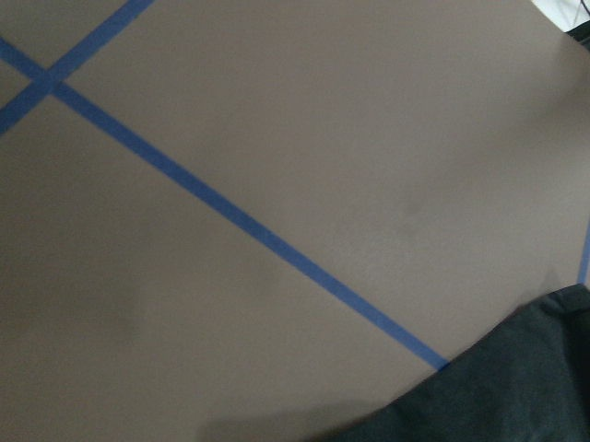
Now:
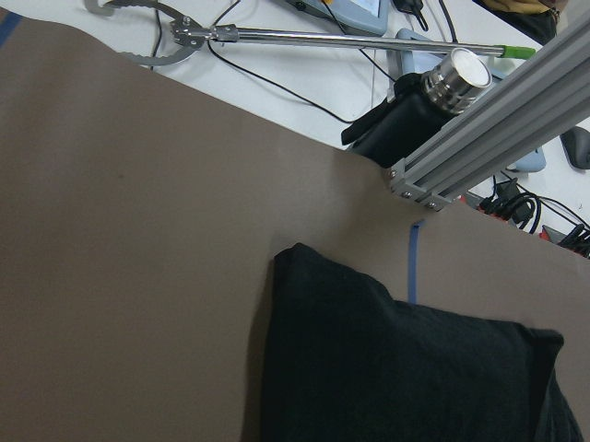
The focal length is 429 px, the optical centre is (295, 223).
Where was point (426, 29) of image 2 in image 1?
out of view
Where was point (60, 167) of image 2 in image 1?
out of view
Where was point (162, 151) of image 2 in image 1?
out of view
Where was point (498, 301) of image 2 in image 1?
out of view
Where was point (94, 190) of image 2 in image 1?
out of view
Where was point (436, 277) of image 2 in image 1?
out of view
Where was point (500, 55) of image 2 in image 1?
out of view
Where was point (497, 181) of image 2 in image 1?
out of view
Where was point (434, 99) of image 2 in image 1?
out of view
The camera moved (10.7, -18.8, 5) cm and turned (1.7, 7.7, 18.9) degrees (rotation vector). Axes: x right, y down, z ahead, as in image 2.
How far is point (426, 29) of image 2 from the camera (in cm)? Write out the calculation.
Same point in image 1: out of view, so can't triangulate
Depth: about 81.6 cm
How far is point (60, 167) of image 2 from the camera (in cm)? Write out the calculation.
Same point in image 1: out of view, so can't triangulate
Depth: about 31.5 cm
